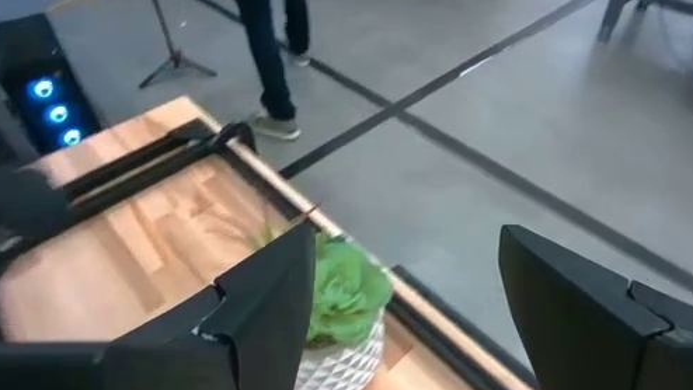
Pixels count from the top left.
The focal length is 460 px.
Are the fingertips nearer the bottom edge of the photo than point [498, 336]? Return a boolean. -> False
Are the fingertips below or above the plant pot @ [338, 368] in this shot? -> Above
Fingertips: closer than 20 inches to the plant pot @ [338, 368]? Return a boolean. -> True
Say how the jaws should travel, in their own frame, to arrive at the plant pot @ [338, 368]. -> Left: 1.7 inches; down: 9.8 inches; forward: 8.7 inches
